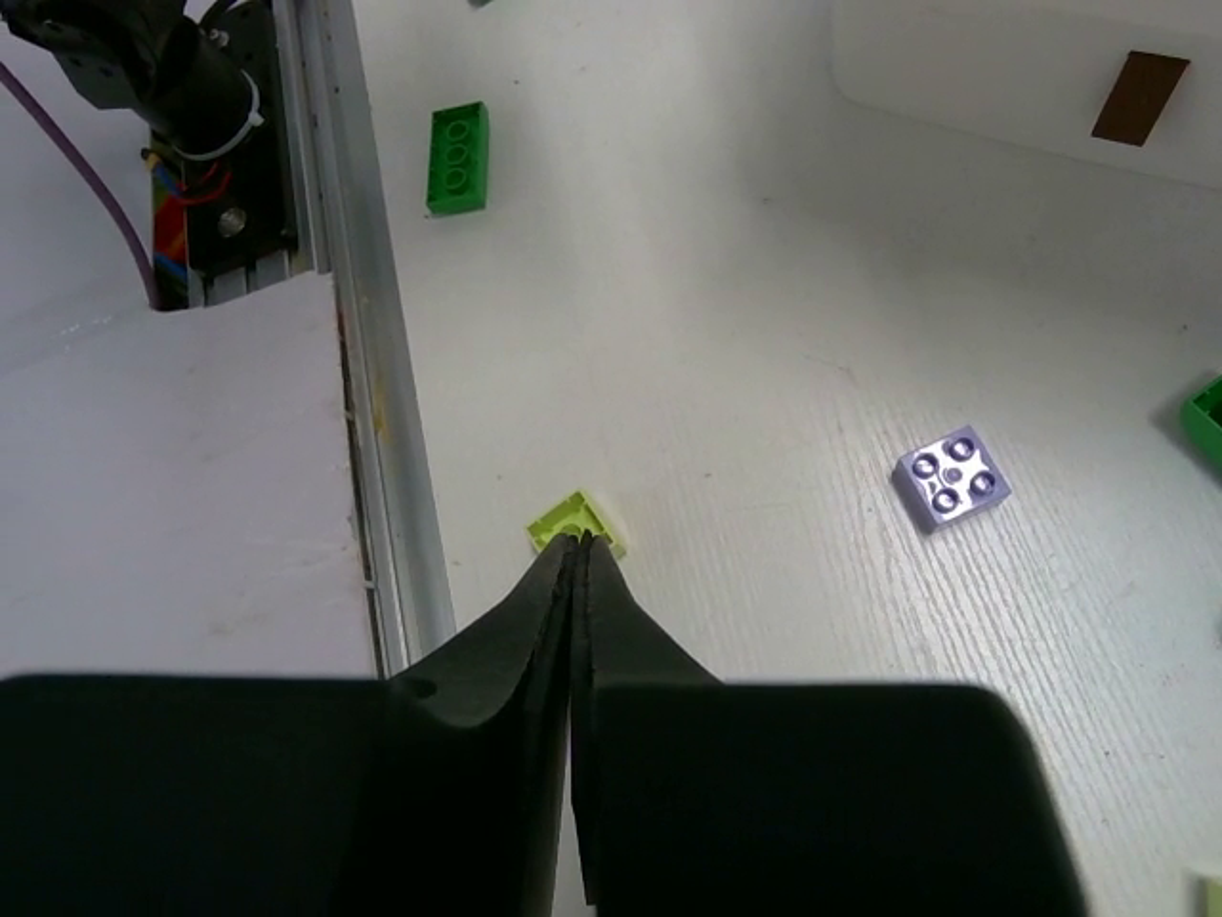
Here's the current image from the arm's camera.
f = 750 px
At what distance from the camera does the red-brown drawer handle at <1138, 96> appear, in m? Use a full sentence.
The distance from the camera to the red-brown drawer handle at <1138, 96> is 0.28 m.

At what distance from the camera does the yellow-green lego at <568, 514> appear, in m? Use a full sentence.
The distance from the camera to the yellow-green lego at <568, 514> is 0.34 m.

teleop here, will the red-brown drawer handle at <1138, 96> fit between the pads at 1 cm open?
no

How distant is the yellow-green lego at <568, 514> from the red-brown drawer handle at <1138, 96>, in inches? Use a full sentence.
From the red-brown drawer handle at <1138, 96> to the yellow-green lego at <568, 514> it is 11 in.

